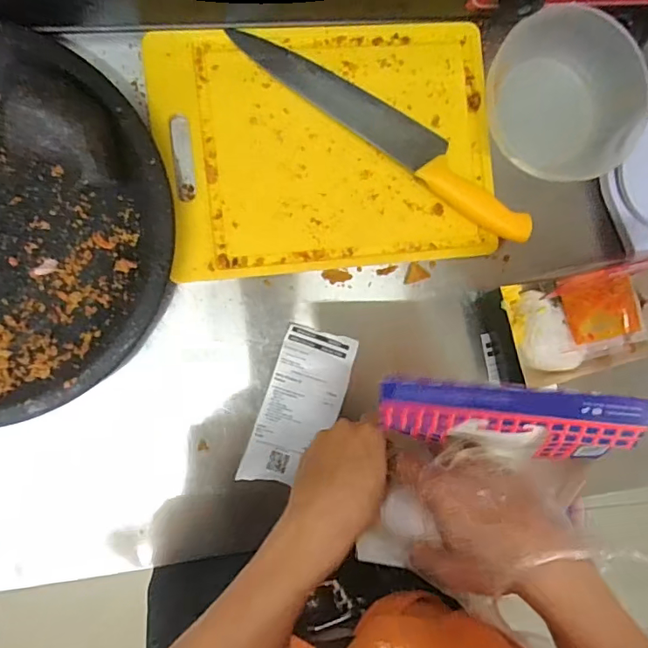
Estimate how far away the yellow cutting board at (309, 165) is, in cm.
50.9
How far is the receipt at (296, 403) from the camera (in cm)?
51.3
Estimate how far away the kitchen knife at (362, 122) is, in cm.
50.4
